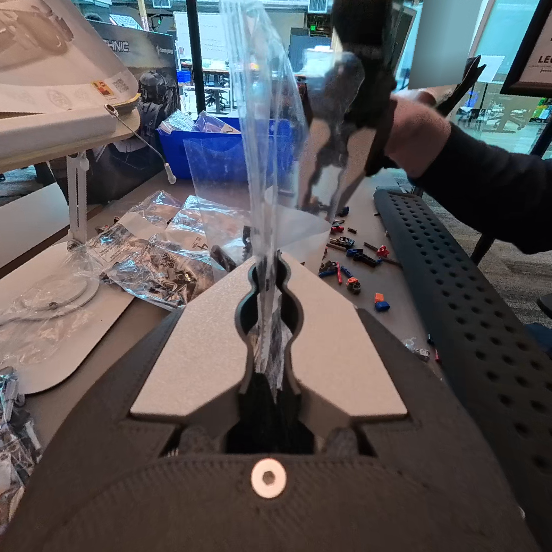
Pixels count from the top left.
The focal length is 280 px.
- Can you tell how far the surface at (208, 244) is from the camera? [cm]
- about 35.2 centimeters
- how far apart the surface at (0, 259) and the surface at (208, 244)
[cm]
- about 28.4 centimeters
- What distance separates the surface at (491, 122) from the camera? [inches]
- about 164.5 inches
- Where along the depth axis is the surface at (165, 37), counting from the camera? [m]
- about 0.645 meters
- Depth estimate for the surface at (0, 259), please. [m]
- about 0.367 meters
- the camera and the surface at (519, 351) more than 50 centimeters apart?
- no
